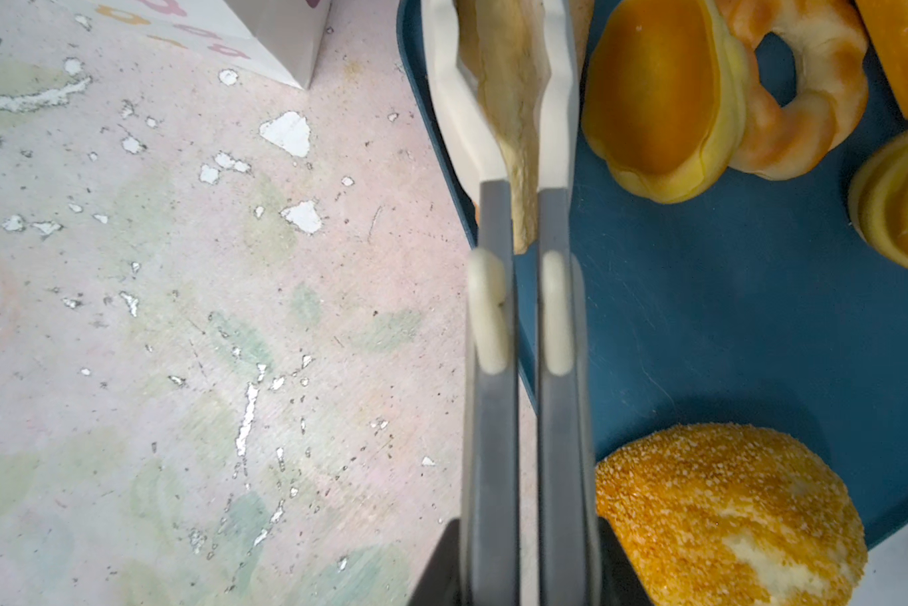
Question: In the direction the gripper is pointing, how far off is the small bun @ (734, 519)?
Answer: 80 mm

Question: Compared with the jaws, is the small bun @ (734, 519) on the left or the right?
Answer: right

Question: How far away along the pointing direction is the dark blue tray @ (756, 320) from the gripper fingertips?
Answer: 162 mm

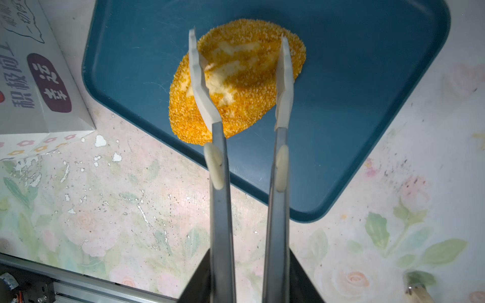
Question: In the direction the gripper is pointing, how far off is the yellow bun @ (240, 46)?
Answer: 112 mm

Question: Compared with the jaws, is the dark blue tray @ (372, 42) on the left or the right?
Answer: right

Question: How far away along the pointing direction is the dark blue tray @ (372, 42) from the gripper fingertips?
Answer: 160 mm

